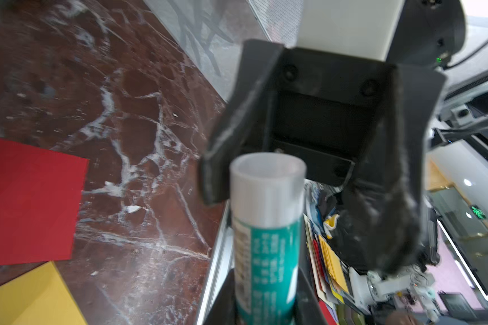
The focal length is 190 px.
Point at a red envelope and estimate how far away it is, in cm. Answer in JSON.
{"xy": [39, 176], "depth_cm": 19.7}
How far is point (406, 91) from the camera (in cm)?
7.5
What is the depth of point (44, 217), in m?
0.190
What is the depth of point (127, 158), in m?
0.280
